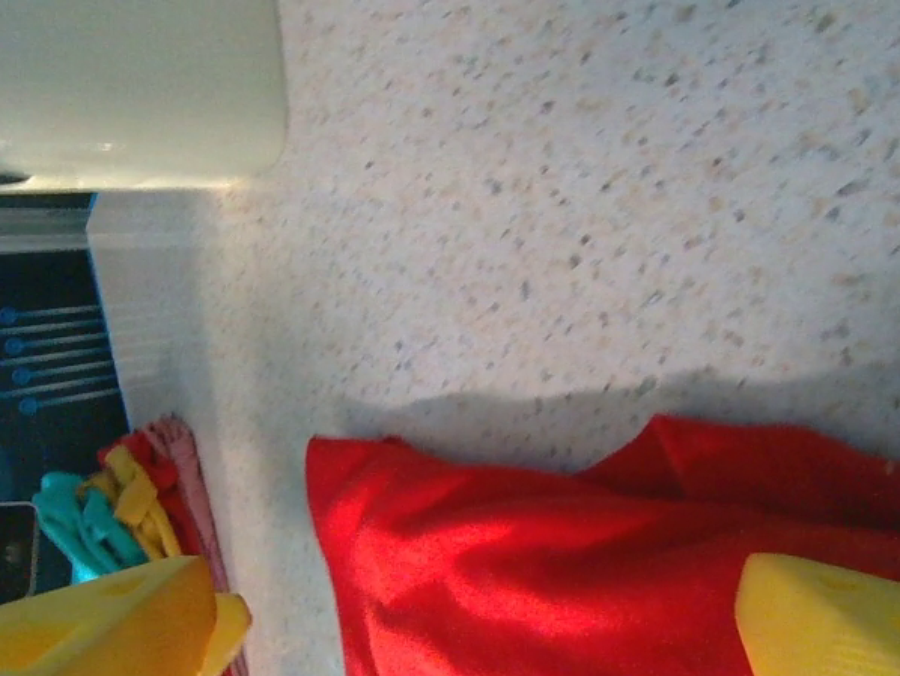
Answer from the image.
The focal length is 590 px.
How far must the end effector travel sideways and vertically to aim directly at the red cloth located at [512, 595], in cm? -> 1.0 cm to the right and 4.6 cm down
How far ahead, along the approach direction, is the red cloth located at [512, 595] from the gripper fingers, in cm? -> Around 4.1 cm
